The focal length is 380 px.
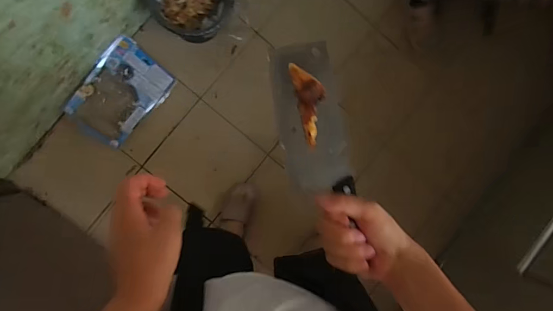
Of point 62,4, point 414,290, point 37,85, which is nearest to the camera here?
point 414,290

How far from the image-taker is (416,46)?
1304 millimetres

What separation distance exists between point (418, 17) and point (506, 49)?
0.301 m

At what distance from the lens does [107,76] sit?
3.891ft

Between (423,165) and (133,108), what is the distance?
1001mm

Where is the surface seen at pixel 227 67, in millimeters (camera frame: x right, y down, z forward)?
(-163, -291, 1272)

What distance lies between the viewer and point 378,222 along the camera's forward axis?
403mm

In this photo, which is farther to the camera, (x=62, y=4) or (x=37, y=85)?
(x=37, y=85)

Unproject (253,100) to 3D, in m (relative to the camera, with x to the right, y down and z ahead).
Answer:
(-0.075, -0.184, 1.280)

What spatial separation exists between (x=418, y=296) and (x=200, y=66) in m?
1.056

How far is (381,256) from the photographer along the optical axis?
1.341 feet

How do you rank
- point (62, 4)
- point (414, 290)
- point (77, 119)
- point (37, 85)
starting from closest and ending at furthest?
1. point (414, 290)
2. point (62, 4)
3. point (37, 85)
4. point (77, 119)

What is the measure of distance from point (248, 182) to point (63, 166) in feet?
1.904

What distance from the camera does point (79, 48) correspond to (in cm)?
103.8

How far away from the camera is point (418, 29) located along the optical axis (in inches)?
50.92

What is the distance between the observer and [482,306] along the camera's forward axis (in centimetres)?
94.2

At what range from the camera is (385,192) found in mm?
1370

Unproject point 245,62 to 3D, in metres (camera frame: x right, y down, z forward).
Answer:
(-0.103, -0.307, 1.269)

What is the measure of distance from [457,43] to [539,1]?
0.242 m

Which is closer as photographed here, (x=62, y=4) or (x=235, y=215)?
(x=62, y=4)

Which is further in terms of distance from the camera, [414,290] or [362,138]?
[362,138]

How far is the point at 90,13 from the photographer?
96.3 cm

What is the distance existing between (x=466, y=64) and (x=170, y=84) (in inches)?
38.85
